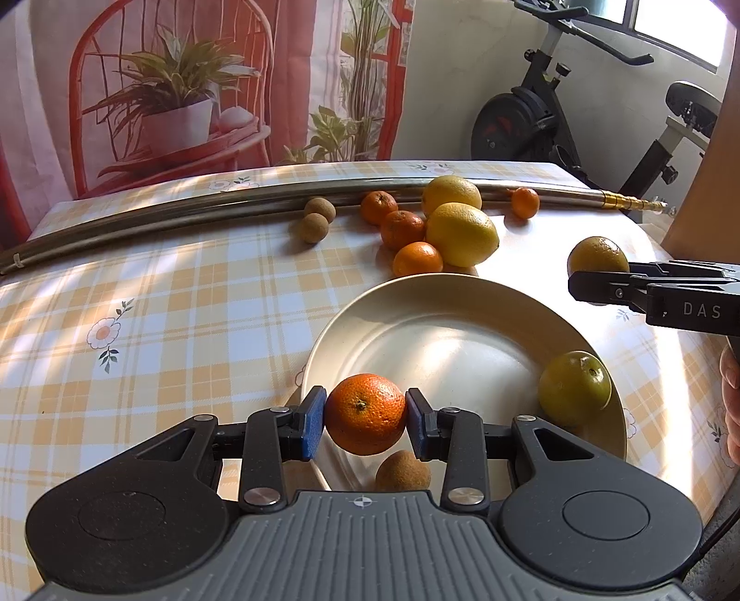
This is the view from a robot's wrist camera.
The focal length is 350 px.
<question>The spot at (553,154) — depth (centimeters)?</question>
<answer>75.7 cm</answer>
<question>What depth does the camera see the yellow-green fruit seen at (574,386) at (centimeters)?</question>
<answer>16.2 cm</answer>
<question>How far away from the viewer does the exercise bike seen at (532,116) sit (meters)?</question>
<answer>0.967 m</answer>
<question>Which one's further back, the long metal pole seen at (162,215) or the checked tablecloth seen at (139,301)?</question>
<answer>the long metal pole</answer>
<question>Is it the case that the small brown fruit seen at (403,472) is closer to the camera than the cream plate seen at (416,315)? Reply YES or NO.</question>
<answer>YES</answer>
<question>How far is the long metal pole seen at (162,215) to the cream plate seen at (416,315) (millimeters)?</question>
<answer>250 mm</answer>
